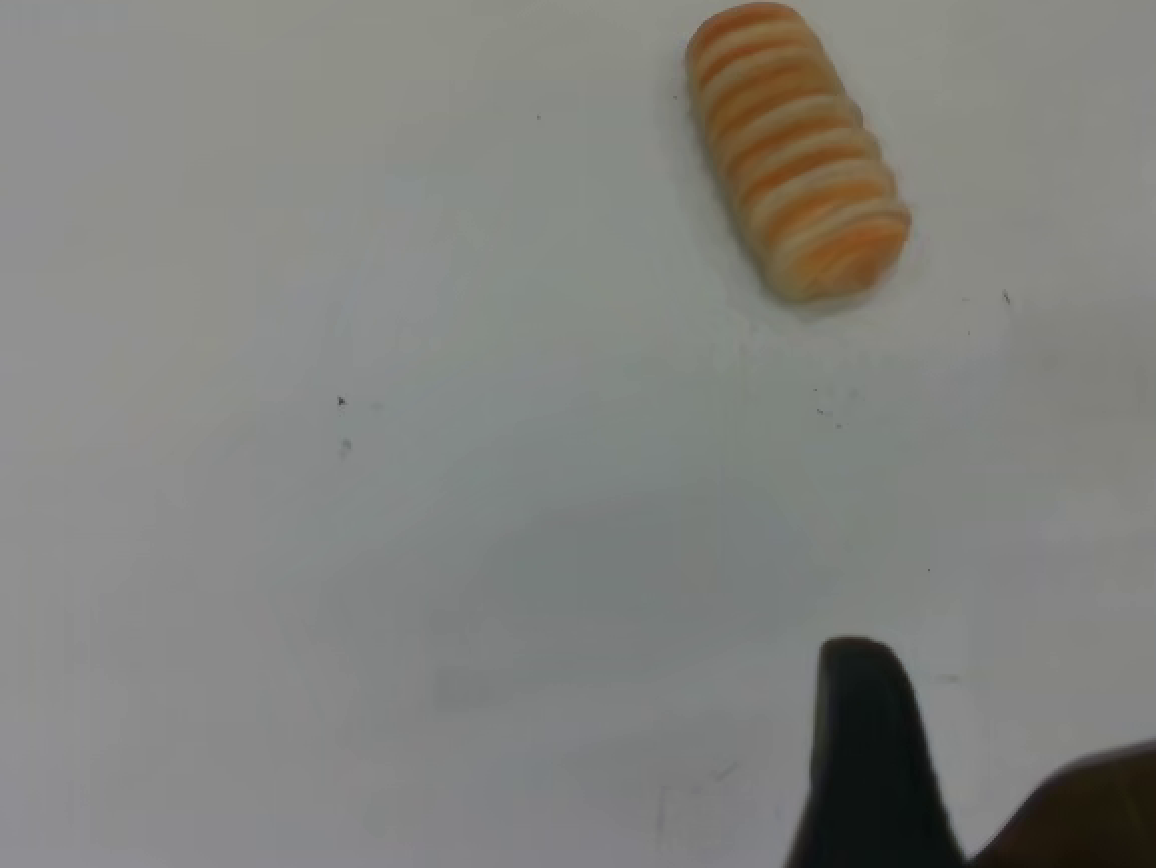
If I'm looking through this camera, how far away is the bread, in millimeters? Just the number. 477
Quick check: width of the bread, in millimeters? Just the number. 63
